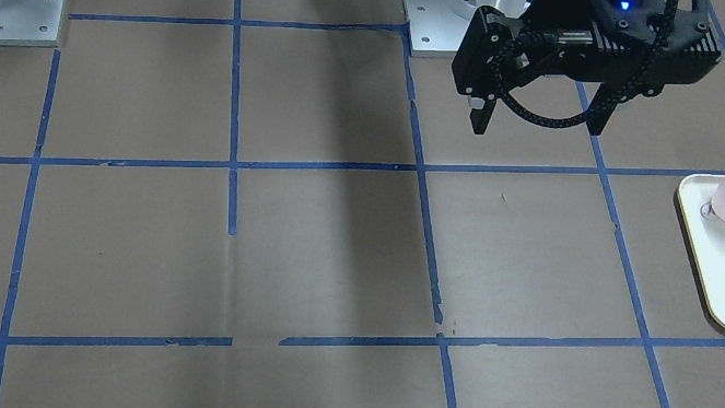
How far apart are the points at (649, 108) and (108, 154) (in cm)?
72.9
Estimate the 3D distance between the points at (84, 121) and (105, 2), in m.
0.215
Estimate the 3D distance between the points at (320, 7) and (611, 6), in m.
0.724
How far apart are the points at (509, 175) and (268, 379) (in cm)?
41.2
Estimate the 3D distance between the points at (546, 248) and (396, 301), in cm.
20.3
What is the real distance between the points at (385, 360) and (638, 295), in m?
0.318
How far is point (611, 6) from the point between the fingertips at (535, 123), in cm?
17.7
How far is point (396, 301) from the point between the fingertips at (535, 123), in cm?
34.0
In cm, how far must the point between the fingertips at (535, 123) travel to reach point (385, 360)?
35.1
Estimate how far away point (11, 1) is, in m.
1.068
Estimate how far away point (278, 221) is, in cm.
93.2
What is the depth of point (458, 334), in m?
0.866
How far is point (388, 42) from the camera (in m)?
1.088
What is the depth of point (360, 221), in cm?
94.0
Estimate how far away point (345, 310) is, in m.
0.873
